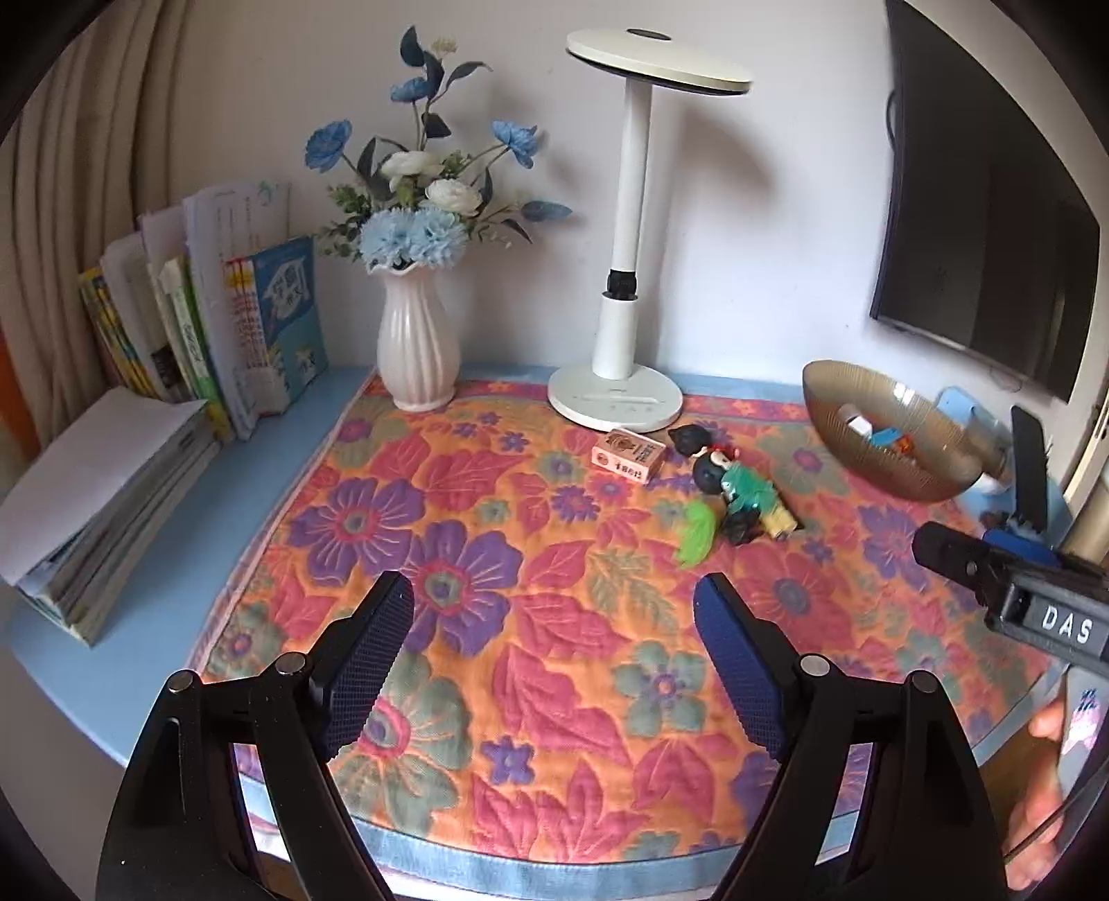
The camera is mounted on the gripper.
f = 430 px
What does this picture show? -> A gripper's two dark jaws reach toward a desk with a bright floral cloth, where a lamp, a vase of flowers, books, a bowl and a few small items sit.
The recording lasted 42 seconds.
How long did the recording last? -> 42 seconds
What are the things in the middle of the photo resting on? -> A colourful floral cloth on a blue desk
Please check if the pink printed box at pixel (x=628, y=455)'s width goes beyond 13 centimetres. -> no
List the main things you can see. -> Lamp, vase of flowers, books, small box, figurine, bowl, dark screen, gripper
